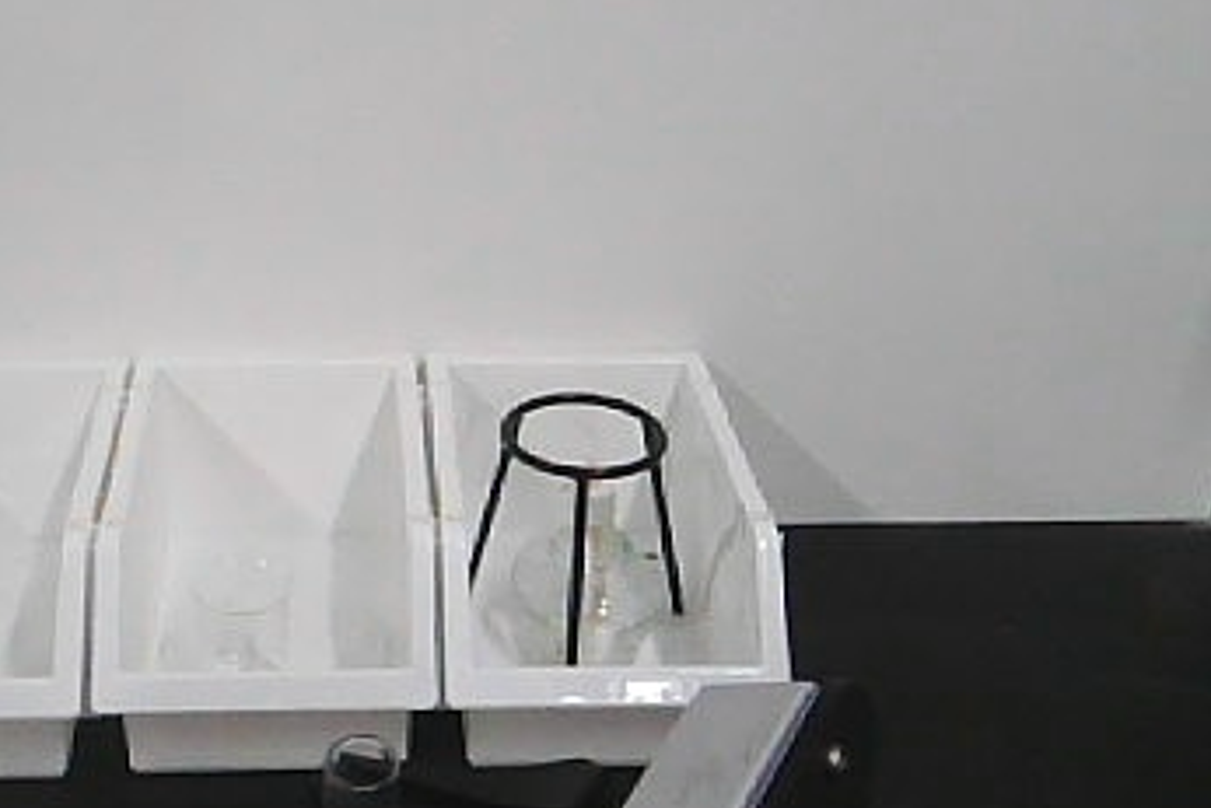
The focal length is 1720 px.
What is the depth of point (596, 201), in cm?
91.9
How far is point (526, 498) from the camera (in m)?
0.970
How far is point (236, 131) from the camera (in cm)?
89.8
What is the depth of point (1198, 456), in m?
0.995
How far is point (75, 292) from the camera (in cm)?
92.8
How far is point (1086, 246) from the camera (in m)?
0.946
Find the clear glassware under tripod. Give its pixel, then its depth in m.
(519, 599), 0.920 m
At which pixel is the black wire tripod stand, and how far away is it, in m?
(586, 438), 0.958 m
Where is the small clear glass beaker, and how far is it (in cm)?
(250, 596), 91.7 cm
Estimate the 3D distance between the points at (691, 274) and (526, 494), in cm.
15.4
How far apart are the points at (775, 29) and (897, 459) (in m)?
0.268
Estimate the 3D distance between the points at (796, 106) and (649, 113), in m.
0.077
